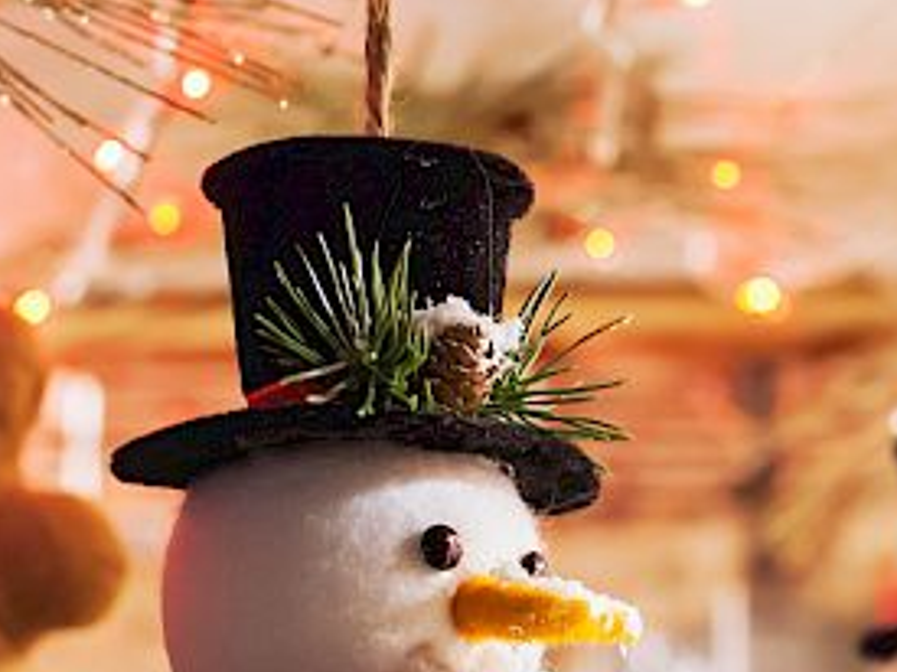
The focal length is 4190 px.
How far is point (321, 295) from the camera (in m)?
0.62
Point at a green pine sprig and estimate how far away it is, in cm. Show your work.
Location: (396, 347)
Edges: (265, 301), (624, 435)
Span in the image = sqrt((624 - 265)**2 + (435 - 301)**2) = 383 px
Real span ~ 5.6 cm
Depth = focal length * real span / span in the image = 4190 * 5.6 / 383 = 61.3 cm
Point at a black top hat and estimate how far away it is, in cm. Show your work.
Location: (380, 216)
Edges: (308, 438), (425, 145)
Span in the image = sqrt((425 - 308)**2 + (438 - 145)**2) = 315 px
Real span ~ 4.7 cm
Depth = focal length * real span / span in the image = 4190 * 4.7 / 315 = 62.5 cm
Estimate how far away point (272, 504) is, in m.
0.61
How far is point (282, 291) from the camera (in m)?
0.63
